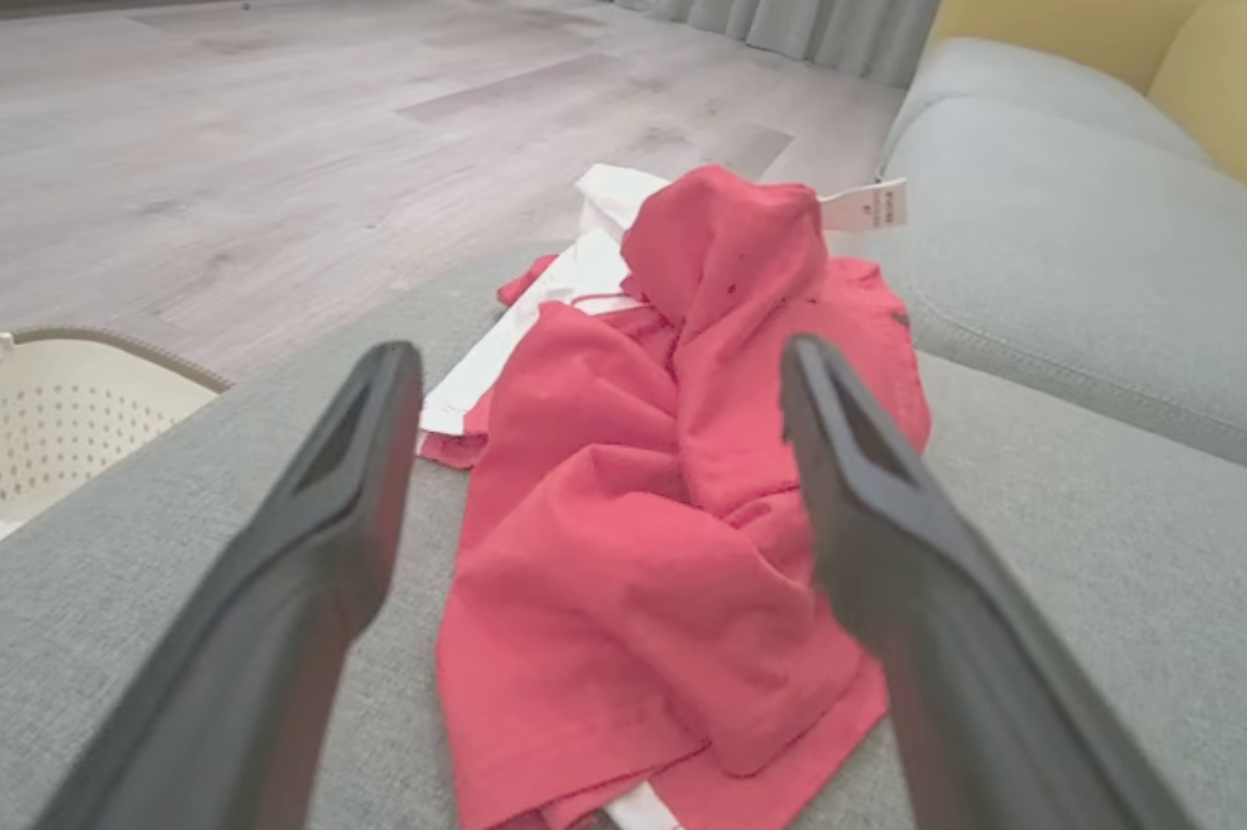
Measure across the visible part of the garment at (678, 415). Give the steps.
Real size ≈ 19.3 cm
Edges: (613, 821), (718, 166)
Apparent size = √((718 - 613)² + (821 - 166)²) = 663 px
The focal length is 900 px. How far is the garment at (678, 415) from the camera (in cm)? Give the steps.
Depth = focal length × real size / apparent size = 900 × 19.3 / 663 = 26.2 cm
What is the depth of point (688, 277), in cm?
30.8
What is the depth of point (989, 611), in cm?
6.7
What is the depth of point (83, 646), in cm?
24.8
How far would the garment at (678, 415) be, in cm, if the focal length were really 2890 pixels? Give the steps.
Depth = focal length × real size / apparent size = 2890 × 19.3 / 663 = 84.1 cm
